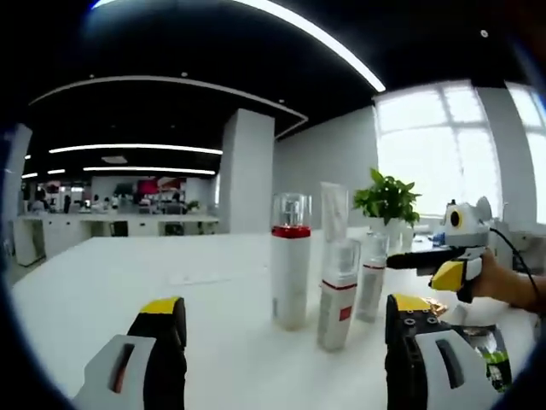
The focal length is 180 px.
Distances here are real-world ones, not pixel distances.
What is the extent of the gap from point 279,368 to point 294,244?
13.2 centimetres

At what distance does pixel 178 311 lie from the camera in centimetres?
8.2

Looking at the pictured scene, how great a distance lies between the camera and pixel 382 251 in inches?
7.80

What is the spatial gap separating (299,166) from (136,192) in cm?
400.7

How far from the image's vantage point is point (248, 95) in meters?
2.322

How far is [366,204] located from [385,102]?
222.2 centimetres

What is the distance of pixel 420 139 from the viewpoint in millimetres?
1640

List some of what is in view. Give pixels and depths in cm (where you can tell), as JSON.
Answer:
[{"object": "white tube", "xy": [334, 210], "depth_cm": 25.4}, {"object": "small bottle", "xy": [372, 278], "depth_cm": 19.5}, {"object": "potted plant", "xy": [388, 201], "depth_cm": 76.4}, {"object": "tall bottle", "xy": [291, 260], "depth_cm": 19.3}, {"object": "pump bottle", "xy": [339, 295], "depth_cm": 14.8}, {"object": "white table", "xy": [128, 282]}]

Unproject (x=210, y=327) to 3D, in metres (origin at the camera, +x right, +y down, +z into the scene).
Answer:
(-0.089, 0.139, 0.182)

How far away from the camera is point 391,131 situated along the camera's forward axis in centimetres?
196.9

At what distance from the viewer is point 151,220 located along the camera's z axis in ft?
5.776

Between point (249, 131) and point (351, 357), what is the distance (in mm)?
3101

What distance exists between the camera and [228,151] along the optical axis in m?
2.850

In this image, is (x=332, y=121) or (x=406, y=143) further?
(x=332, y=121)

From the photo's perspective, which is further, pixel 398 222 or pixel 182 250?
pixel 398 222

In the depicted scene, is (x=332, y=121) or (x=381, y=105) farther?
(x=332, y=121)

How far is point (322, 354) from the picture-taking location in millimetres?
145

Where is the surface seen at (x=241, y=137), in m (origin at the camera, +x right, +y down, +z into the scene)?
(-0.639, -1.272, 2.690)
